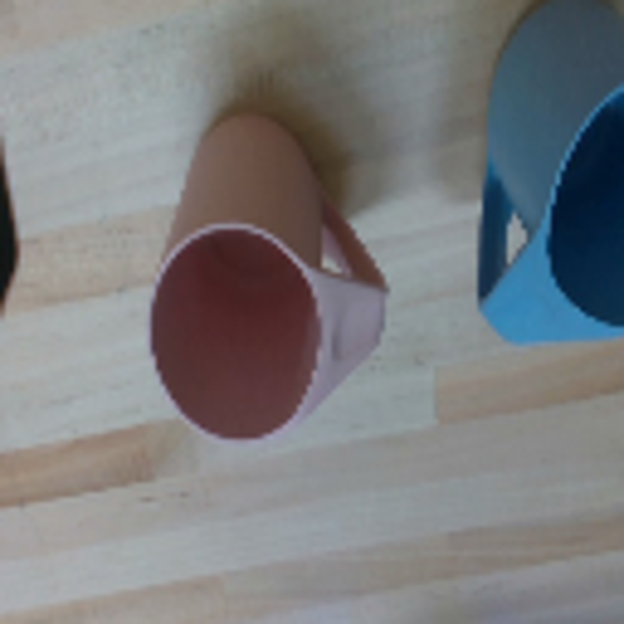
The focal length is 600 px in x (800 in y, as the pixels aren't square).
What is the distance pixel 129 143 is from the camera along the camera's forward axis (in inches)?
12.51

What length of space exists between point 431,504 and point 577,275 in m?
0.185

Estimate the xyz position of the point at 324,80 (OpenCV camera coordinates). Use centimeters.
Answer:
(0.6, -8.7, 30.5)

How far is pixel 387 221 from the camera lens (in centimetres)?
33.3

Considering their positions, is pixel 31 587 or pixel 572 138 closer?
pixel 572 138

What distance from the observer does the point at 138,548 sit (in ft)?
1.405

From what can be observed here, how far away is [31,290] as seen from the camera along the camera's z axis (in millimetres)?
351

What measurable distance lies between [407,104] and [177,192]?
12.7 centimetres

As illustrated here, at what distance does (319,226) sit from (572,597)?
313mm

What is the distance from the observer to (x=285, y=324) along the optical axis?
31.3 cm

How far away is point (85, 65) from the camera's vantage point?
0.995ft

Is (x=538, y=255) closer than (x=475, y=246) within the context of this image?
Yes

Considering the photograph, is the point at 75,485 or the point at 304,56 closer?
the point at 304,56

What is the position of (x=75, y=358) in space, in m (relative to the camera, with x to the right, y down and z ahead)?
(-0.144, 0.022, 0.369)

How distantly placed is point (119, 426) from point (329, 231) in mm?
175

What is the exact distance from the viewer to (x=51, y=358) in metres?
0.369

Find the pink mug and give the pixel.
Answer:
[246, 304]

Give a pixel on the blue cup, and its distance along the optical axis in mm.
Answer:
[567, 182], 318 mm

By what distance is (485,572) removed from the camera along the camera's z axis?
1.436ft
